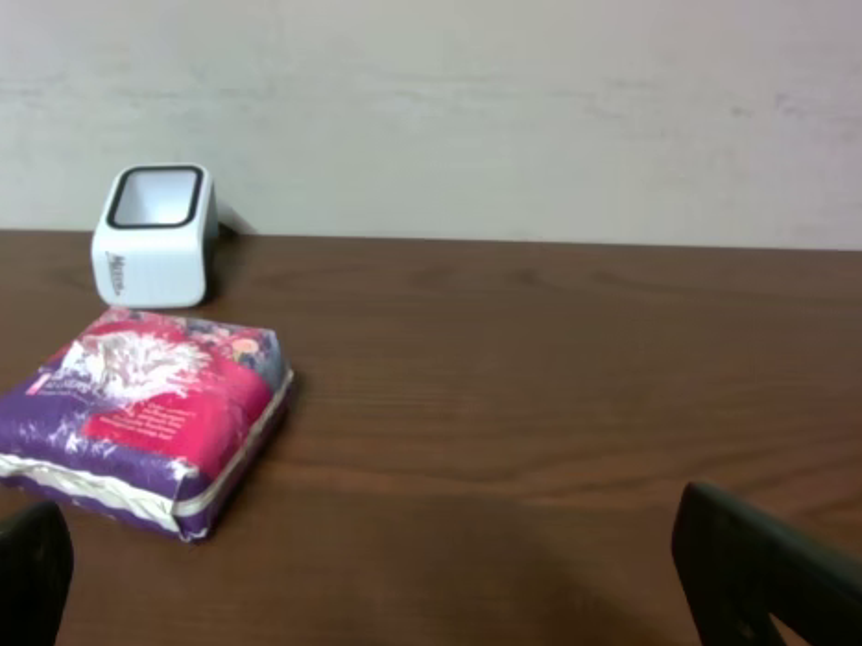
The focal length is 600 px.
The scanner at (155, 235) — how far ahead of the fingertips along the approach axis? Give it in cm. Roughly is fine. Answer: Around 38 cm forward.
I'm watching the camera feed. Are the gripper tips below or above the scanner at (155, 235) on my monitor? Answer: In the picture, the gripper tips are below the scanner at (155, 235).
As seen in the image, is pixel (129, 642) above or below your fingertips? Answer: Pixel (129, 642) appears below the fingertips in the image.
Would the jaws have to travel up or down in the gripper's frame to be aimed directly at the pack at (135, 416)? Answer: It's down.
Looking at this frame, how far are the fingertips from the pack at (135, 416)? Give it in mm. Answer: About 218 mm from the pack at (135, 416).
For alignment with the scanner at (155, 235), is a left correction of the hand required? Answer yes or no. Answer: yes
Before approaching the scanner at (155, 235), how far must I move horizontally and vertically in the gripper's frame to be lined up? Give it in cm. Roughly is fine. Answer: You'd move 16 cm left and 5 cm down.
